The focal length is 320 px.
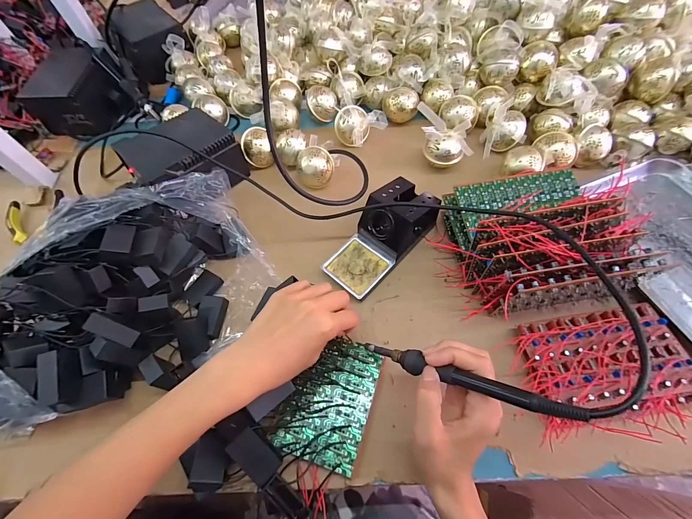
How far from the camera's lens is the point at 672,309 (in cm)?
37.0

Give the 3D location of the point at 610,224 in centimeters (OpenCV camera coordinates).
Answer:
(28.3, -3.7, 34.5)

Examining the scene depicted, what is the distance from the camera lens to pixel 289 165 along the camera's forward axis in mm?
521

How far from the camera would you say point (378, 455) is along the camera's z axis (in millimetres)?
328

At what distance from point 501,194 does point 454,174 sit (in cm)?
10.8

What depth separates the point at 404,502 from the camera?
415mm

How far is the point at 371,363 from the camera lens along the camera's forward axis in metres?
0.36

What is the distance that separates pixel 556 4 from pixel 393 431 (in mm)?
665

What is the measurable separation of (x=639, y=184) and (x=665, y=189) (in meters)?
0.03

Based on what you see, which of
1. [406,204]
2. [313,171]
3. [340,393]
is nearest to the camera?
[340,393]

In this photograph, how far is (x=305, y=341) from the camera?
293 mm

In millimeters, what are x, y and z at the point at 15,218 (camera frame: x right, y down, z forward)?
(-522, -65, 509)

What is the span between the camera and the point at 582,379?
1.073 ft

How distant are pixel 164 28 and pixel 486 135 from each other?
628 millimetres

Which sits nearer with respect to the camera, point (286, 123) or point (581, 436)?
point (581, 436)

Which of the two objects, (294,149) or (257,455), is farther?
(294,149)

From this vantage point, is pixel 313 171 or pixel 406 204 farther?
pixel 313 171

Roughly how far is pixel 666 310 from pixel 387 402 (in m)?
0.33

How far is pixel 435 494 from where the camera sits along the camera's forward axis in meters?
0.28

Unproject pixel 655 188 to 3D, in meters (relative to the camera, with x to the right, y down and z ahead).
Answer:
(0.443, -0.101, 0.461)

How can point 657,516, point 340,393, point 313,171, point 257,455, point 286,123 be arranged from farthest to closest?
point 657,516, point 286,123, point 313,171, point 340,393, point 257,455

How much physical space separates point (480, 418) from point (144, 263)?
0.39 metres

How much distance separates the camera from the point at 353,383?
354 millimetres
